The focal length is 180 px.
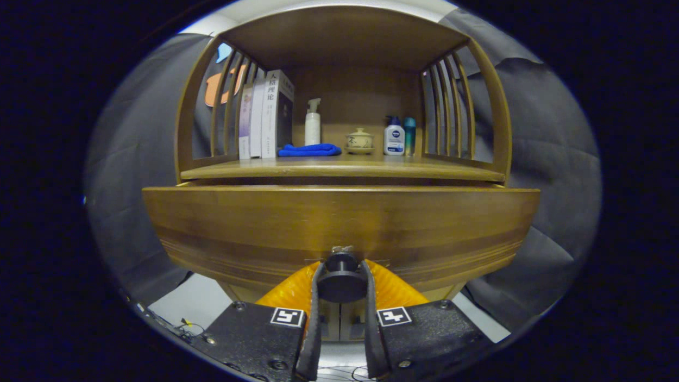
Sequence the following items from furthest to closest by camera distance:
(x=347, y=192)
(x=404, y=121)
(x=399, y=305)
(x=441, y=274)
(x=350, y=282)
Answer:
(x=404, y=121) > (x=441, y=274) > (x=347, y=192) > (x=350, y=282) > (x=399, y=305)

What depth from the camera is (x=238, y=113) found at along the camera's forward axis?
0.35 meters

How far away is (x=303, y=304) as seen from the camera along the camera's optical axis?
0.08 m

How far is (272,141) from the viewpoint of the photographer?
373 millimetres

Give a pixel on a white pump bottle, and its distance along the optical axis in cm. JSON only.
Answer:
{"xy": [313, 126], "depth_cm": 46.0}

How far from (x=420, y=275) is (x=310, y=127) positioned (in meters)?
0.47

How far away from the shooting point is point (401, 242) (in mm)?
141

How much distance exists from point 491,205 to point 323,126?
19.37 inches

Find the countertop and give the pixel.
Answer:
[340,169]

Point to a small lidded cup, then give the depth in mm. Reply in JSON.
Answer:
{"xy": [359, 140], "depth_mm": 442}

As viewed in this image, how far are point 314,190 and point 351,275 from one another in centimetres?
7.4

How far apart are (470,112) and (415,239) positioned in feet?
1.09

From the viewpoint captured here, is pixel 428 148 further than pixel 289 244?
Yes

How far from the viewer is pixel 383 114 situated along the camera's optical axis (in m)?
0.49

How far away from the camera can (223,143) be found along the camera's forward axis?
32.7 cm

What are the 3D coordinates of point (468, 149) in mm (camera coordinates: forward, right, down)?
(284, 271, -102)

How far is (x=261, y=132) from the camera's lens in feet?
1.20

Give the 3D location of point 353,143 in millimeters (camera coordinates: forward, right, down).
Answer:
(449, 36, -146)

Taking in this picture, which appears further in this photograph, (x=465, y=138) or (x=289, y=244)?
(x=465, y=138)

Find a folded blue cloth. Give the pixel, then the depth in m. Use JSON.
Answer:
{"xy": [310, 150], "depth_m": 0.388}

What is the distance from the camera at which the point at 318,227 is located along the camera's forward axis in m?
0.14
